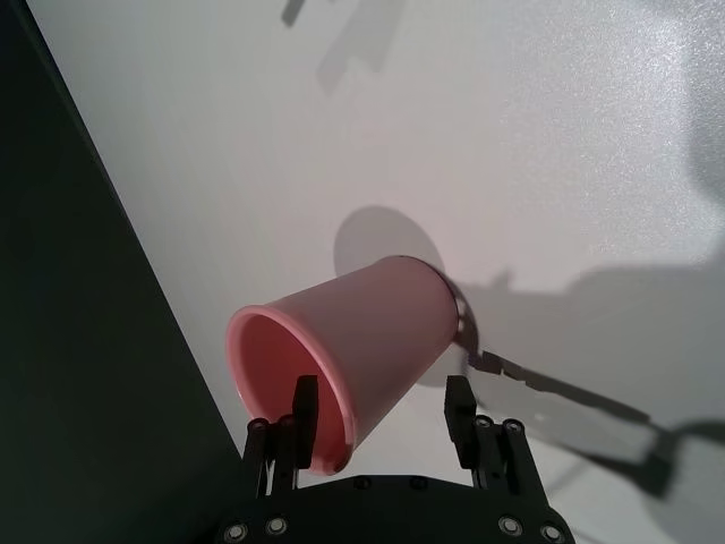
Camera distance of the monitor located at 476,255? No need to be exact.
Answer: Monitor not visible
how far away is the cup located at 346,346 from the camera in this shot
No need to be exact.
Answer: 144 mm
